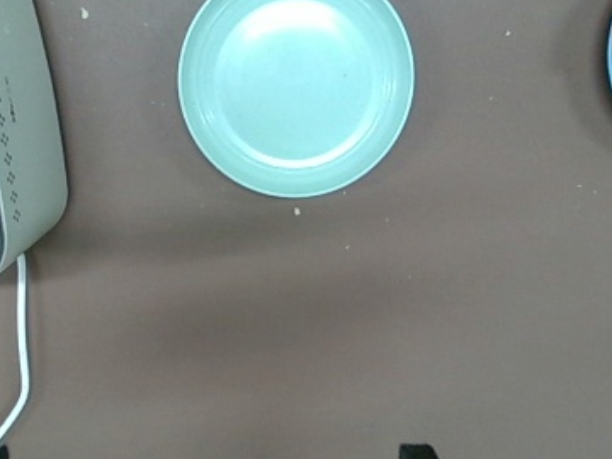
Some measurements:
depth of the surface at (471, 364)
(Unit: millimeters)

658 mm from the camera.

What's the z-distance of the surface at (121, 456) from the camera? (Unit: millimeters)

That's 653 mm.

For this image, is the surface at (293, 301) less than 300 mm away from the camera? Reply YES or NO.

NO

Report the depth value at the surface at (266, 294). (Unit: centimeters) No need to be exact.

Somewhere near 62 cm.

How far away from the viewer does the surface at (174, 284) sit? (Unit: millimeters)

612 mm, roughly.

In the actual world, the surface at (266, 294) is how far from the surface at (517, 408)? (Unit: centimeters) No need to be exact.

Close to 28 cm.

